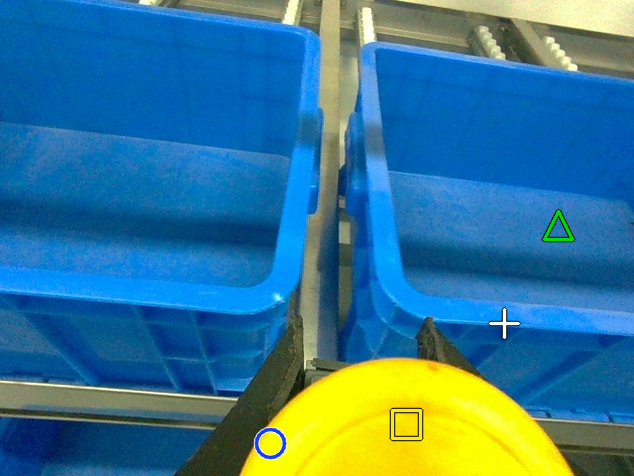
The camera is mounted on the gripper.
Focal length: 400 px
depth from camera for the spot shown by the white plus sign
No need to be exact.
8 in
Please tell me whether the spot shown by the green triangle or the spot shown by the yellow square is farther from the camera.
The spot shown by the green triangle
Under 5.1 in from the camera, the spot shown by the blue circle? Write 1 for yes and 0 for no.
1
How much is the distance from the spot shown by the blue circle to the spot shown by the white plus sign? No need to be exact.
7 in
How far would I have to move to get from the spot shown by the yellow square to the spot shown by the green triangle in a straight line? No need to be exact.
20 in
